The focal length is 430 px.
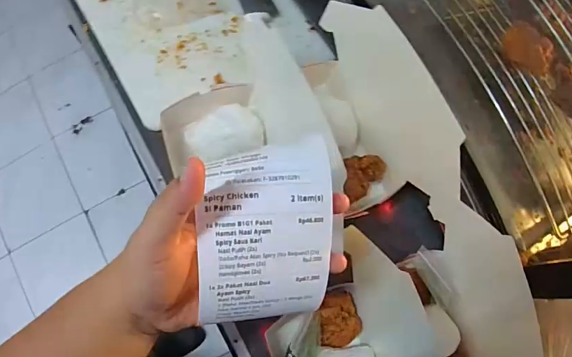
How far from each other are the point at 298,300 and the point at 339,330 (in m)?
0.238

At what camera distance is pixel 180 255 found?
0.219m

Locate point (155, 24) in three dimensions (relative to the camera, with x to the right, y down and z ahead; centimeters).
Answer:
(-17.1, -23.0, 57.3)

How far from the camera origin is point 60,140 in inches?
51.06

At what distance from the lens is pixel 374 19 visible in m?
0.456

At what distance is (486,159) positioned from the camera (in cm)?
46.4

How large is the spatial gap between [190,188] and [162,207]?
1.8cm

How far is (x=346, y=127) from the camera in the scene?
563mm

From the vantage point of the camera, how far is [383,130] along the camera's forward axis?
52.9cm

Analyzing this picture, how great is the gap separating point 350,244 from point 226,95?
23.0cm

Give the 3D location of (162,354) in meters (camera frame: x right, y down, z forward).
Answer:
(-0.316, 0.457, 1.018)

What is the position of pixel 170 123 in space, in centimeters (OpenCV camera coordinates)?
(-13.6, -6.9, 50.3)

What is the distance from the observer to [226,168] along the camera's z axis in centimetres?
24.8

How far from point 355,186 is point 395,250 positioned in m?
0.103

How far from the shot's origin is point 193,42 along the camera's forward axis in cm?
57.5

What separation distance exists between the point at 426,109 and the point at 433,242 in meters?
0.191

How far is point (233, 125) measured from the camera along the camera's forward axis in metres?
0.492

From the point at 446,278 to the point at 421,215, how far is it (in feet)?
0.309
